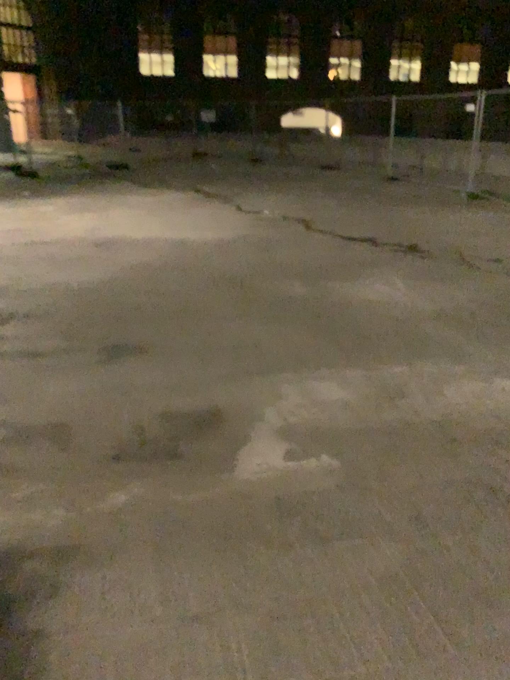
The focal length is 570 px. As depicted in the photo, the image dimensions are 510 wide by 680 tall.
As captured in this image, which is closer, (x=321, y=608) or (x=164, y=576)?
(x=321, y=608)

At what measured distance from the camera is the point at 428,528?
2.01 meters

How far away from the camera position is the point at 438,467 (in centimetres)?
239

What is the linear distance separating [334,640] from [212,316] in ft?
9.66

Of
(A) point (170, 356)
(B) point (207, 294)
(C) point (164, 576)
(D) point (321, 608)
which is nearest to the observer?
(D) point (321, 608)

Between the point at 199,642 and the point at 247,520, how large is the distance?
54 centimetres

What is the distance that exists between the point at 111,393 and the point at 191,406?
0.46 meters

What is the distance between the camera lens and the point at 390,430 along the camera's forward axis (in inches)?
106

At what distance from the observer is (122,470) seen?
2.35 meters

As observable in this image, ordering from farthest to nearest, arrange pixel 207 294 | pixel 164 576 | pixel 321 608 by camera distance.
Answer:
pixel 207 294, pixel 164 576, pixel 321 608

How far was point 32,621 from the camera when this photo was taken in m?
1.62

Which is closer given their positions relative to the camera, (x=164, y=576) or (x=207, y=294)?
(x=164, y=576)

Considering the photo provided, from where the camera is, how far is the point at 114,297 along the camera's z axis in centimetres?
473

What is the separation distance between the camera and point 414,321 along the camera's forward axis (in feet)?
13.9

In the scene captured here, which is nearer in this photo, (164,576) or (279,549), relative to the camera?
(164,576)

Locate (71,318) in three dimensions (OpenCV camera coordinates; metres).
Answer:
(-1.35, -0.10, 4.21)

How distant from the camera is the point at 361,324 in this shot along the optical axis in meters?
4.17

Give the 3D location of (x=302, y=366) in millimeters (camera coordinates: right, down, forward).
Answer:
(293, 204, 3410)

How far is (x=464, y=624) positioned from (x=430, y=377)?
1806 mm

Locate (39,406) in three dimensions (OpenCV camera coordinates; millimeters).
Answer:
(-1079, 372, 2865)

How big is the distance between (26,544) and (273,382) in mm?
1612

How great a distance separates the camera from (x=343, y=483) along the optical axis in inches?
89.9

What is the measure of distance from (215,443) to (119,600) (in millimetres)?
956
